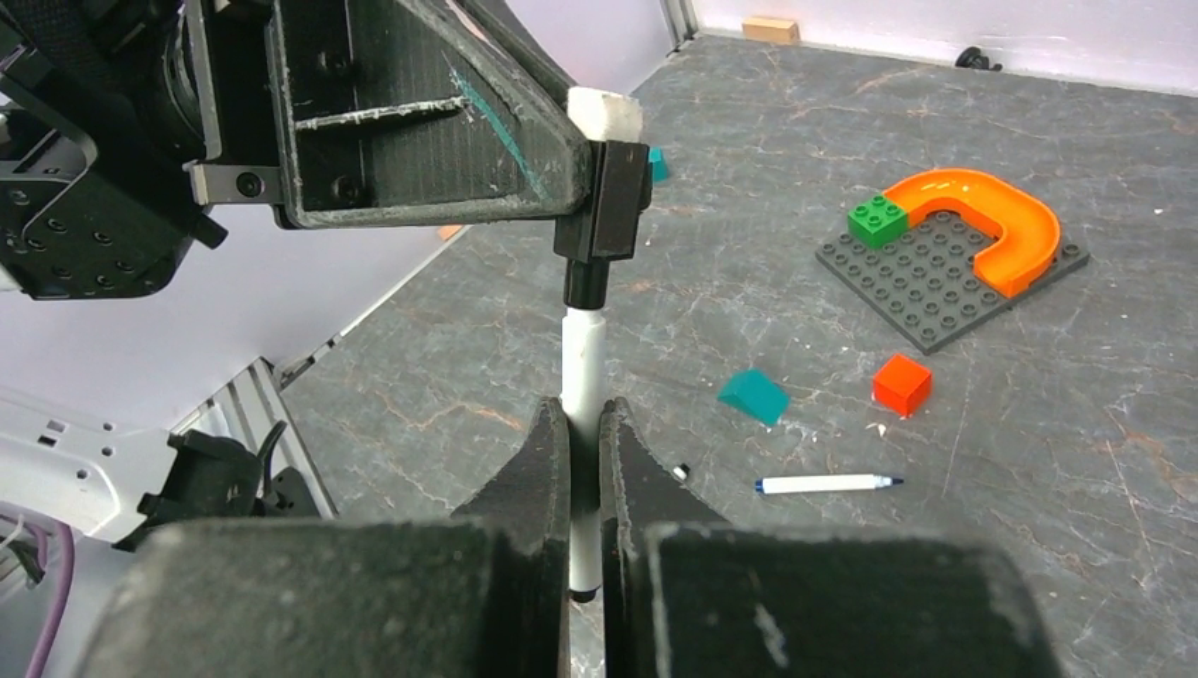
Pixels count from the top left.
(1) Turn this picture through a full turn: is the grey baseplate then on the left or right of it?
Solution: right
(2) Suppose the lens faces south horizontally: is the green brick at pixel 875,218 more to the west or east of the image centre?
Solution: west
